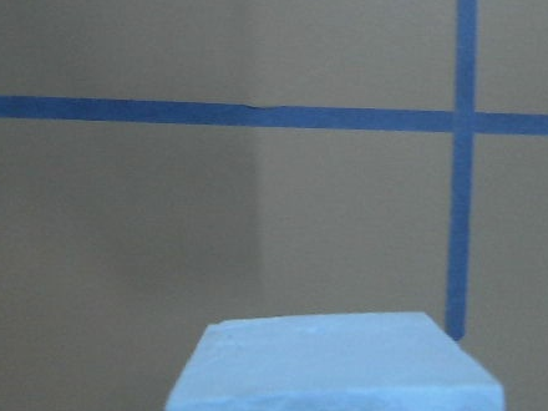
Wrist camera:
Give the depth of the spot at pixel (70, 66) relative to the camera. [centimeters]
24.5 centimeters

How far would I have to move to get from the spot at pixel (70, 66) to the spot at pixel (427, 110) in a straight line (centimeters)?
15.5 centimeters

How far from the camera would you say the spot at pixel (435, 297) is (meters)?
0.258 meters

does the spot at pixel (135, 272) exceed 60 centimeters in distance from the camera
No

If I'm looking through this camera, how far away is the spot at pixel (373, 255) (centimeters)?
25.4 centimeters

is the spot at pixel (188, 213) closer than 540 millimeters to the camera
Yes

